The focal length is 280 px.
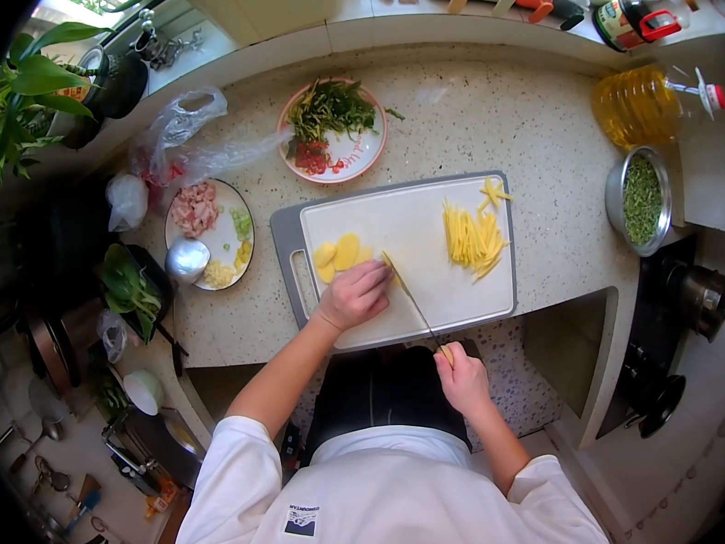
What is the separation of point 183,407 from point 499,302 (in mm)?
840

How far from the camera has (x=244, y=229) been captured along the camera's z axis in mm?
474

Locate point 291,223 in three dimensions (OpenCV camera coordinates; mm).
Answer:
(-123, -84, 477)

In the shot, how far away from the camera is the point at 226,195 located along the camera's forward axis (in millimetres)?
466

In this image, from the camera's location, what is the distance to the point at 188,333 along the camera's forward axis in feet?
1.828

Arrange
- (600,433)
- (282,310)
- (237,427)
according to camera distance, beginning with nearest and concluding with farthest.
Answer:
(237,427) < (282,310) < (600,433)

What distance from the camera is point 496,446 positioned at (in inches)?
13.99

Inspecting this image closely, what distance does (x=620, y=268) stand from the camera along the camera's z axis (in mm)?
500

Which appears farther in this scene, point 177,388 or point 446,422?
point 177,388

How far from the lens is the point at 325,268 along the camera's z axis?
1.622 ft

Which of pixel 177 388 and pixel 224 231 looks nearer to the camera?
pixel 224 231

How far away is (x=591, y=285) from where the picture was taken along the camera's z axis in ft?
1.669

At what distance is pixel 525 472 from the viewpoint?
30.1 centimetres

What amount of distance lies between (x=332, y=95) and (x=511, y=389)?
1.807m

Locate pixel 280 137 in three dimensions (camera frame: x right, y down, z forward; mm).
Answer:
(-132, -209, 396)

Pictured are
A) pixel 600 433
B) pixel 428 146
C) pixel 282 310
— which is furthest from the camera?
pixel 600 433

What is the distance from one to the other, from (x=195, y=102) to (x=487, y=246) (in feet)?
1.934

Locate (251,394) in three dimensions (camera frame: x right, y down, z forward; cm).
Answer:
(-16.0, 17.4, 35.6)

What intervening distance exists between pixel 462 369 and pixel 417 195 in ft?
0.974

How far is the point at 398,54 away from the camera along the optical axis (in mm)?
372

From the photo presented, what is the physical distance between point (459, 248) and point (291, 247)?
0.292 meters

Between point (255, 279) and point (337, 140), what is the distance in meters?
0.297

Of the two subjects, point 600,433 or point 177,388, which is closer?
point 177,388
